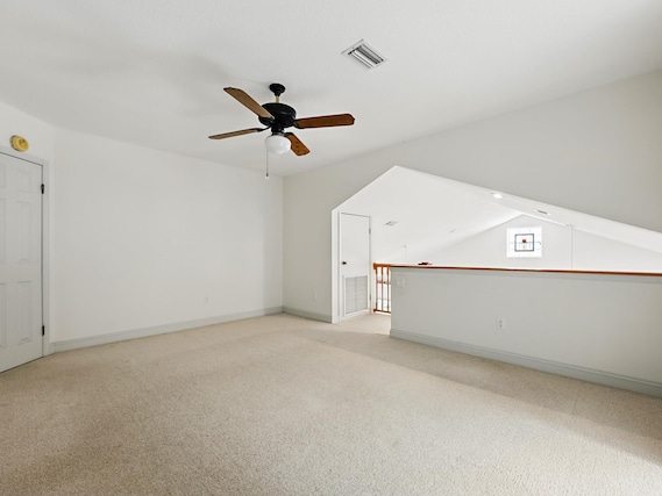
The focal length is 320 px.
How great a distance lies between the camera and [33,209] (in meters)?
3.50

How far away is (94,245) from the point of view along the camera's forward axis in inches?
160

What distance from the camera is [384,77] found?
8.54 ft

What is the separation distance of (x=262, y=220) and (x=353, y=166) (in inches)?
76.9

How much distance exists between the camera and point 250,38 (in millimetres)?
2130

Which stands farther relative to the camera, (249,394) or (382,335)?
(382,335)

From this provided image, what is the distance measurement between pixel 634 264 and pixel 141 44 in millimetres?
9375

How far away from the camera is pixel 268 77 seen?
8.45 ft

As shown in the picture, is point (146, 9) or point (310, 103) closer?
point (146, 9)

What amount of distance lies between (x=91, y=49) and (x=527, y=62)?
123 inches

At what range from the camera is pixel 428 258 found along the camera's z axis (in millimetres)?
8824

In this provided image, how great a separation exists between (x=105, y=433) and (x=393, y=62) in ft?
10.6

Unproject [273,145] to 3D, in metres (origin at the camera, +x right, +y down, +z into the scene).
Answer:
(-0.48, -0.87, 2.75)

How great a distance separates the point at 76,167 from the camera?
3.92 metres

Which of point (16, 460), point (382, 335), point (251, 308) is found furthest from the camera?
point (251, 308)

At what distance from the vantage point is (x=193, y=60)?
2.38 metres

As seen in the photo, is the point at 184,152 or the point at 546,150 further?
the point at 184,152

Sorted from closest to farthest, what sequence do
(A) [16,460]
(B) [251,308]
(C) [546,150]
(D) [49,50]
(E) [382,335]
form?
(A) [16,460], (D) [49,50], (C) [546,150], (E) [382,335], (B) [251,308]

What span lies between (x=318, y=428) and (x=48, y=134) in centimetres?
426

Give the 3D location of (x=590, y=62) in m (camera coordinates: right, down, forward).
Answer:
(1.94, -1.39, 2.38)

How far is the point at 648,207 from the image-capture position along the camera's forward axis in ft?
8.38

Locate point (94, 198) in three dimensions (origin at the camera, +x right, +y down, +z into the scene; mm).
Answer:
(-2932, -622, 4055)

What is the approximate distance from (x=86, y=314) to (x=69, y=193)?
4.82 feet
